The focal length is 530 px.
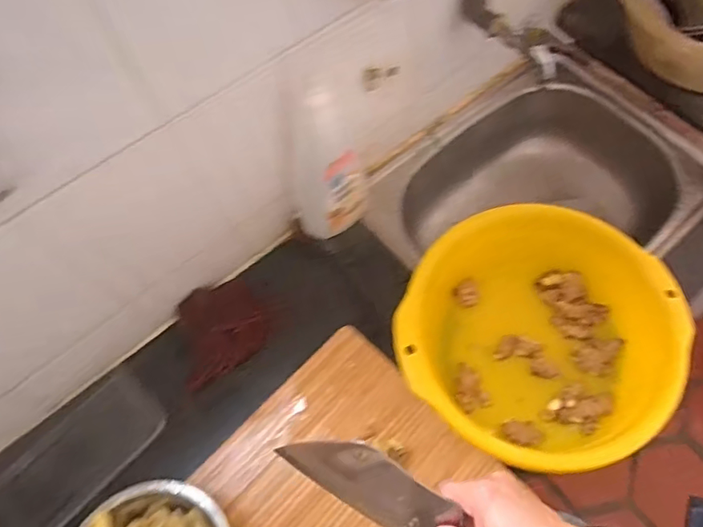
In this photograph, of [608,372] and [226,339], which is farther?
[226,339]

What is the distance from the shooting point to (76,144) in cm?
48.3

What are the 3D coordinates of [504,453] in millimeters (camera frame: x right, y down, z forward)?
(148, 184, 496)

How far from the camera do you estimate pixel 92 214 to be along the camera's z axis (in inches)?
21.55

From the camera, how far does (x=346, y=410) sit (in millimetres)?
637

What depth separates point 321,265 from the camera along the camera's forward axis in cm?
70.9

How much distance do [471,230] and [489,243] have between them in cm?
3.3

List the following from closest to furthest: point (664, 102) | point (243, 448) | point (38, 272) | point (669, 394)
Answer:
point (669, 394) → point (38, 272) → point (243, 448) → point (664, 102)

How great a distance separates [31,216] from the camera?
502mm

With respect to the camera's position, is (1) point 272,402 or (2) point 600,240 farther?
(1) point 272,402

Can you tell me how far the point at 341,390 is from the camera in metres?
0.654

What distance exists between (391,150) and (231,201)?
0.260 meters

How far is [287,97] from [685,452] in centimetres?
126.1

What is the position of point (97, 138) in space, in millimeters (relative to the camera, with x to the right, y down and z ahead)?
(-221, -110, 493)

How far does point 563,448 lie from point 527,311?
6.81 inches

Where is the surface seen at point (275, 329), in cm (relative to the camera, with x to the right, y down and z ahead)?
(-9.8, 8.8, 71.3)

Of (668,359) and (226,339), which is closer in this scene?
(668,359)

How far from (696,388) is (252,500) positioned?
1.263 m

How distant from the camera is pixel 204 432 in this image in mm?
679

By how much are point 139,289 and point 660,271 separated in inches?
24.04

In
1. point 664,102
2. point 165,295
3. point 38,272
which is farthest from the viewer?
point 664,102

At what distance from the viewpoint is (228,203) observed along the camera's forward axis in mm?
641

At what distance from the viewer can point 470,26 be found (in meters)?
0.686
